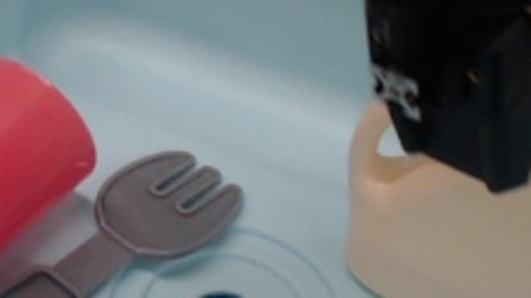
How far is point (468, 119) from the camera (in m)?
0.263
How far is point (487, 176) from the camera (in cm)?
27.7
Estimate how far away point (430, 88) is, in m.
0.253
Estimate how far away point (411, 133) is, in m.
0.289
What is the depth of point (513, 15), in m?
0.255
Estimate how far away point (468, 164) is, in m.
0.289
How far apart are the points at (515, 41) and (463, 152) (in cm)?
4.3
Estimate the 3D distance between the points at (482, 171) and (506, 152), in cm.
1.9
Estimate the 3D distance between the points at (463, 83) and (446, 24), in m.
0.014
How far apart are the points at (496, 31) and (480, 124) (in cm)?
2.0
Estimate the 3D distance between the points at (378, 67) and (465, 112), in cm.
2.1
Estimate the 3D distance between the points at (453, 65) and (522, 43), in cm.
1.2
